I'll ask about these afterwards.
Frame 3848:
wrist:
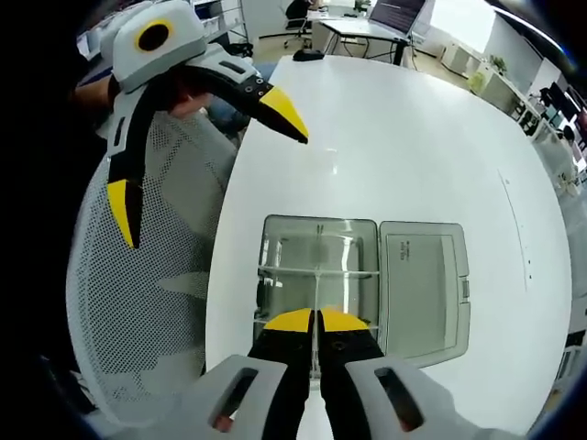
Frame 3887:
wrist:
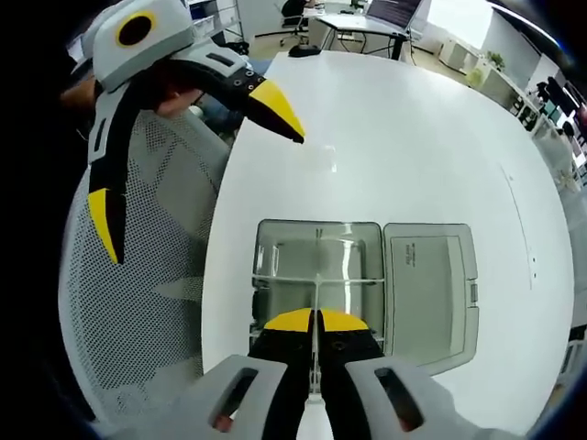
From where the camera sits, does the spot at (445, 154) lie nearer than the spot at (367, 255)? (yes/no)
No.
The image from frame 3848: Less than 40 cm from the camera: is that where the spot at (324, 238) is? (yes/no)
Yes.
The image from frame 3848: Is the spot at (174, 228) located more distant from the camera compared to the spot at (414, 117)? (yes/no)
No.
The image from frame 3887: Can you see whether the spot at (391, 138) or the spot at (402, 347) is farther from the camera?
The spot at (391, 138).
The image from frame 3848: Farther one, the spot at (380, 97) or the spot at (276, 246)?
The spot at (380, 97).
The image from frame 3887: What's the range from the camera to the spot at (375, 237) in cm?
18 cm.
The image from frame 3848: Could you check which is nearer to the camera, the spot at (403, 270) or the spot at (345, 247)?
The spot at (403, 270).
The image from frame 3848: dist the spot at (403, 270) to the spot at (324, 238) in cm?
10 cm.
